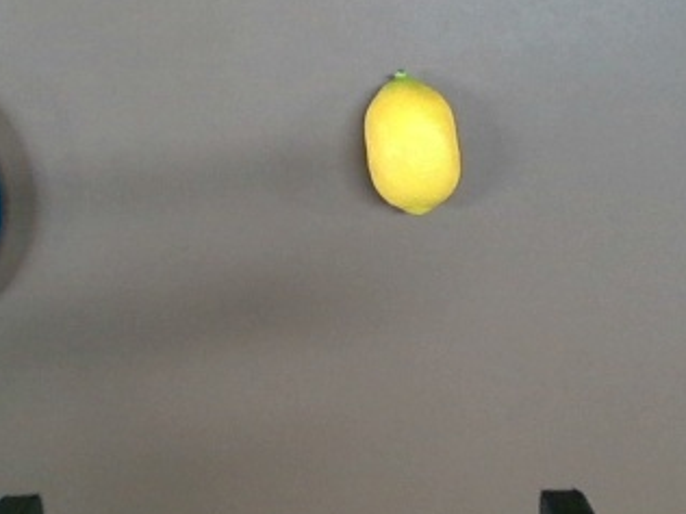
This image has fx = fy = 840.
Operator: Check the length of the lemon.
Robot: Tip to tip, the lemon measures about 8.8 cm.
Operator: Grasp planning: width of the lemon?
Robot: For the lemon, the width is 6.2 cm.
